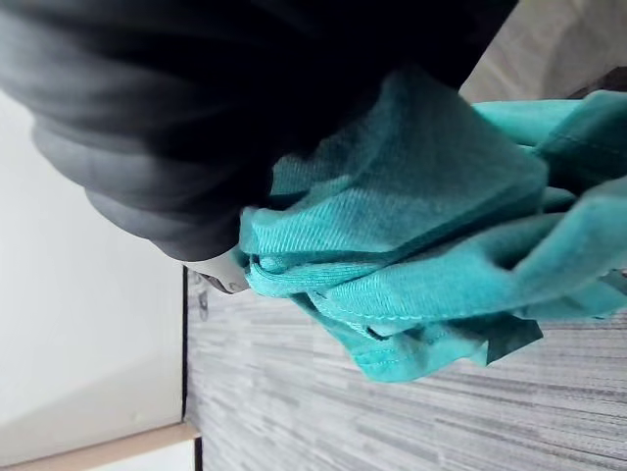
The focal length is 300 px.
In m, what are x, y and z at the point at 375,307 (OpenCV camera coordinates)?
(0.018, 0.015, 0.076)

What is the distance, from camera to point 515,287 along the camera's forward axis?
6.4 cm

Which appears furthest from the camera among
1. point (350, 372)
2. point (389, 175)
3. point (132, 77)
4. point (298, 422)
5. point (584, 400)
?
point (298, 422)

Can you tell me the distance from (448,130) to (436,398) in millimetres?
853

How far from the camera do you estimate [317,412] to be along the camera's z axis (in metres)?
1.143

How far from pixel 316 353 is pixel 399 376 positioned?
108.5 centimetres

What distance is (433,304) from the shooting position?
0.070m

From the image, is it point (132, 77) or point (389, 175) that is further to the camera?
point (389, 175)

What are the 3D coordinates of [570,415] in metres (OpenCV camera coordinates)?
(0.487, 0.310, 0.535)

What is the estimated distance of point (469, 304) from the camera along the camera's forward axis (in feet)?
0.222

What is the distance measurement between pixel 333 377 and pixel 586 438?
27.67 inches

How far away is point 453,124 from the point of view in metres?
0.061

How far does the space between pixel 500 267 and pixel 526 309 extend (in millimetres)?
26

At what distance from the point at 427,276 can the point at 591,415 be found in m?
0.713

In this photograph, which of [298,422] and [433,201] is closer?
[433,201]

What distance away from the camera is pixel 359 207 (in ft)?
0.210

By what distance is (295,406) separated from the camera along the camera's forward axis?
1278 millimetres

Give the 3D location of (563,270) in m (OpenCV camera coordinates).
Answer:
(0.053, 0.005, 0.061)

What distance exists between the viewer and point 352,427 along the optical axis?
38.83 inches

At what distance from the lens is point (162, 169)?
5.2 cm

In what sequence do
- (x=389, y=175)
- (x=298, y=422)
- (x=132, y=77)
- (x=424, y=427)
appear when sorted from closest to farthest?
1. (x=132, y=77)
2. (x=389, y=175)
3. (x=424, y=427)
4. (x=298, y=422)

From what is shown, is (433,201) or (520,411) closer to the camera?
(433,201)
